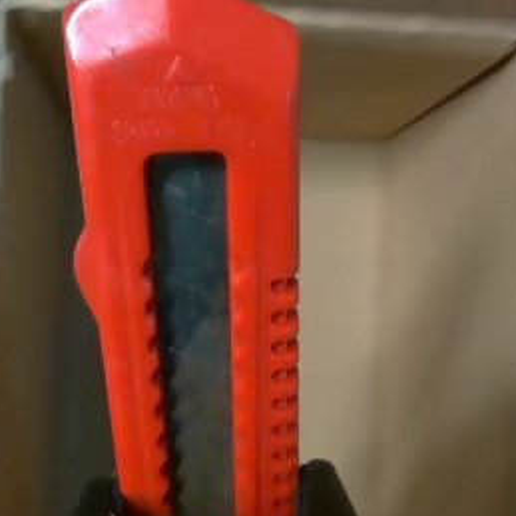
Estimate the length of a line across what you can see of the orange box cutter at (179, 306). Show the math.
Actual span ≈ 2.2 cm
Edge pixels: (92, 308), (296, 305)
Apparent span = √((296 − 92)² + (308 − 305)²) = 204 px
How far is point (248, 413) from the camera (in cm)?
7.4
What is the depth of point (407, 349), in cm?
24.3
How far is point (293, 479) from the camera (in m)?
0.077
